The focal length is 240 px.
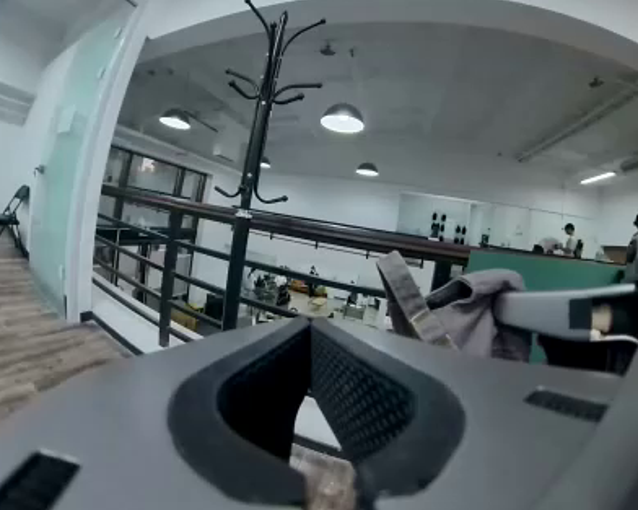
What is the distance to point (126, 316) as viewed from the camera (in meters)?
1.48

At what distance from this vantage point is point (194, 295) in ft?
20.83

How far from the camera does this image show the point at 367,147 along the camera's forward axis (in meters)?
5.23

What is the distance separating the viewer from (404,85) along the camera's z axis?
305.2cm

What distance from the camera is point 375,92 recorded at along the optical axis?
10.945 ft

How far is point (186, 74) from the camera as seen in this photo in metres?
3.09

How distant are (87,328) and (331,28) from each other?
12.072 ft

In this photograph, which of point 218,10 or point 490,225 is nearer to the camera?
point 218,10

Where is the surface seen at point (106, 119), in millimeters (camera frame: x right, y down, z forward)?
(-1396, -814, 1109)

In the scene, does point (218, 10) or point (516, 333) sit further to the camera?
point (218, 10)

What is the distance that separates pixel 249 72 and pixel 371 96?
81.54 inches

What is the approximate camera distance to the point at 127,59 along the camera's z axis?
104.8cm

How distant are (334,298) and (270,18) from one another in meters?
7.13

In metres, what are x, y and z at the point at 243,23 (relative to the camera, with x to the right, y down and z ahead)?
(-0.454, -1.380, 1.029)

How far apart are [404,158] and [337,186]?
177.2cm

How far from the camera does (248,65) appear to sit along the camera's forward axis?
9.527ft

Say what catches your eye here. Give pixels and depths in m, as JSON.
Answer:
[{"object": "cap", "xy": [472, 308], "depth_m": 0.177}, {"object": "rack", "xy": [254, 152], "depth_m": 0.693}]

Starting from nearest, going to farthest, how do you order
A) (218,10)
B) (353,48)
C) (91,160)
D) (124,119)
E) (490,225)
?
(218,10), (91,160), (353,48), (124,119), (490,225)
